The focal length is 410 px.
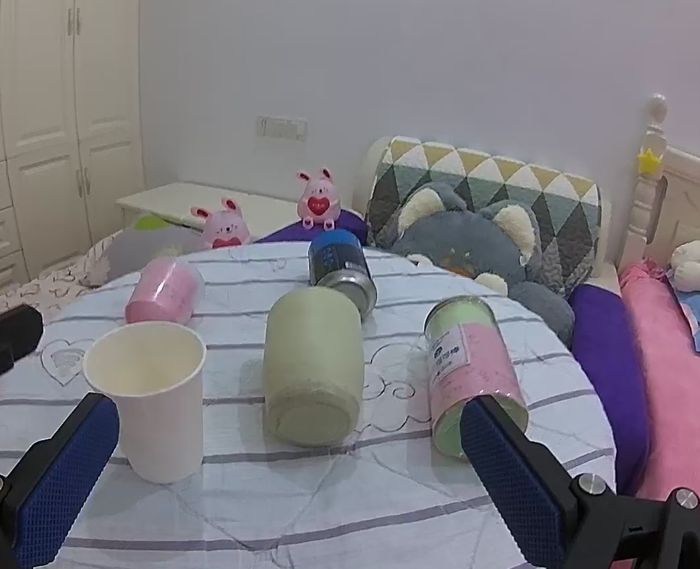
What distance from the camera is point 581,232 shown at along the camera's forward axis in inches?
36.98

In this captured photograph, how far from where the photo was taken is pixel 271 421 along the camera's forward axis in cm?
25.7

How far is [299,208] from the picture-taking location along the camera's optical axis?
1079 mm

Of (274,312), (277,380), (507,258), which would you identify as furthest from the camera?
(507,258)

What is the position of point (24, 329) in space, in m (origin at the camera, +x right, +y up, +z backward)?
(-0.107, -0.016, -0.104)

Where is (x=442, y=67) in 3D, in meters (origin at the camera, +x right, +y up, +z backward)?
(0.307, 0.660, -1.118)

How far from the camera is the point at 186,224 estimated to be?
135.3 centimetres

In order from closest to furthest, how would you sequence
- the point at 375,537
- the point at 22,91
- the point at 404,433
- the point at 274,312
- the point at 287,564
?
1. the point at 287,564
2. the point at 375,537
3. the point at 404,433
4. the point at 274,312
5. the point at 22,91

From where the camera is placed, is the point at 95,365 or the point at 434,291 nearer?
the point at 95,365

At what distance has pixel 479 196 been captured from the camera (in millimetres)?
1042

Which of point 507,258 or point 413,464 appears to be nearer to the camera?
point 413,464

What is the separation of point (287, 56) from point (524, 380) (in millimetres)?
1405

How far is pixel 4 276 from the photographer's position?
4.572 feet

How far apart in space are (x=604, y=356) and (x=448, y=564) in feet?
1.999

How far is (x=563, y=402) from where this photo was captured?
0.322m

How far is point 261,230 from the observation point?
4.272ft

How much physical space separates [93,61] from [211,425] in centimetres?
201.3

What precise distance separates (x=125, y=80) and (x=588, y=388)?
2.202 m

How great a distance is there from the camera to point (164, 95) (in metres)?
1.687

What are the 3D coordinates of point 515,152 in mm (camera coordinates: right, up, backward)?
(511, 389, -1122)

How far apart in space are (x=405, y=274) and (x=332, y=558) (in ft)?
1.241

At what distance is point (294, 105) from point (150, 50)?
940 mm

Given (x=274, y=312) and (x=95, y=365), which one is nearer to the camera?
(x=95, y=365)
